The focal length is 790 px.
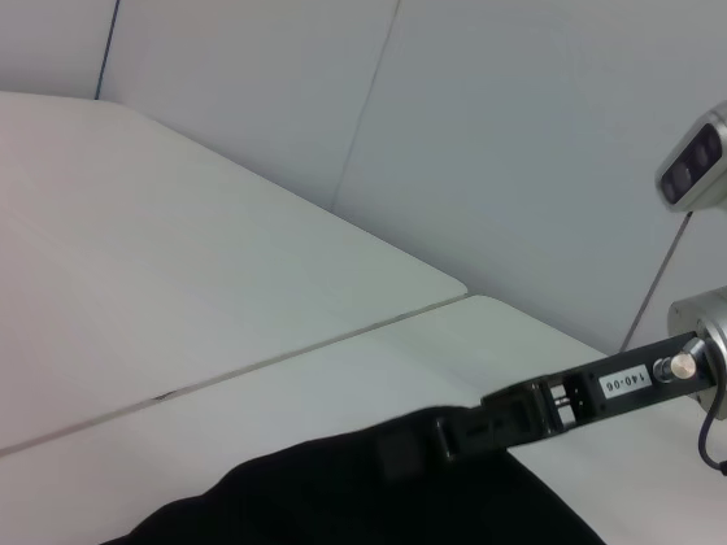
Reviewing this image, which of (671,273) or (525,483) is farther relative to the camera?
(671,273)

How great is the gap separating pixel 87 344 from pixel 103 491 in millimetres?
133

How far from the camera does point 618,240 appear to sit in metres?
0.816

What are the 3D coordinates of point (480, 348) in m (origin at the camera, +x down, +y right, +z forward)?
(0.068, 0.105, 0.706)

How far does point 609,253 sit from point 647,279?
4.5 cm

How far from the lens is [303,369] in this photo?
55.2 centimetres

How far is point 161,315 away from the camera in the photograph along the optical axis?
55.0 cm

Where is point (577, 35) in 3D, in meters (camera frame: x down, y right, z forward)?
(-0.241, 0.217, 0.804)

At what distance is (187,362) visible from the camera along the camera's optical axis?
50.5 cm

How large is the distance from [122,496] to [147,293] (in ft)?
0.731

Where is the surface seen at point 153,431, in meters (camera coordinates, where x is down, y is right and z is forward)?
(0.085, -0.112, 0.427)

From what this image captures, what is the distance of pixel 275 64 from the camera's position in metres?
0.964

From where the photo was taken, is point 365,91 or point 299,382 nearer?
point 299,382

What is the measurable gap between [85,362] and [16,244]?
0.516 ft

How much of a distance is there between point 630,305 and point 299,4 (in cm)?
51.1

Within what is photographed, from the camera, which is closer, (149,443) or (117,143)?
(149,443)

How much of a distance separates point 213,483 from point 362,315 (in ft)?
0.963

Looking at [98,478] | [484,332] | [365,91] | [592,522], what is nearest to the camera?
[98,478]

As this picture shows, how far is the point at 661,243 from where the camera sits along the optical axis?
797mm

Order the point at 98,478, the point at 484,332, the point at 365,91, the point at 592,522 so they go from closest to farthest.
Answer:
the point at 98,478, the point at 592,522, the point at 484,332, the point at 365,91

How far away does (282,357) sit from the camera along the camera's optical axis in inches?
21.99

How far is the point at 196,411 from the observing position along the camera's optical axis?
458mm

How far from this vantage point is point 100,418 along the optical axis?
420 mm
